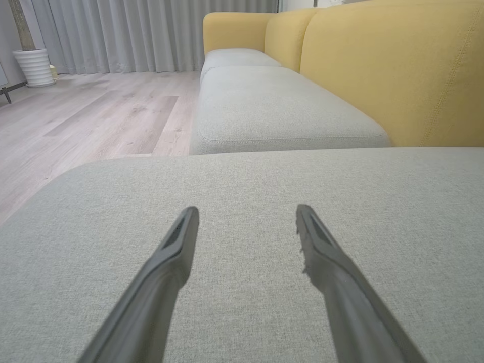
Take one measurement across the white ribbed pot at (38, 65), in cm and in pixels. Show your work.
True span ≈ 27.8 cm
Opposite edges: (22, 70), (49, 63)
Span in the image = √((49 − 22)² + (70 − 63)²) = 28 px
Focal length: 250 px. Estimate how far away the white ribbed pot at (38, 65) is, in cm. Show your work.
Distance from the camera = focal length × true span ÷ span in the image = 250 × 27.8 ÷ 28 = 248.2 cm
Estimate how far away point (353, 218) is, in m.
0.30
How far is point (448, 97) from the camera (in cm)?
57.8
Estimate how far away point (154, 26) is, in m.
3.10
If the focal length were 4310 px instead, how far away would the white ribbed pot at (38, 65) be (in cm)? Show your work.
Distance from the camera = focal length × true span ÷ span in the image = 4310 × 27.8 ÷ 28 = 4279.2 cm
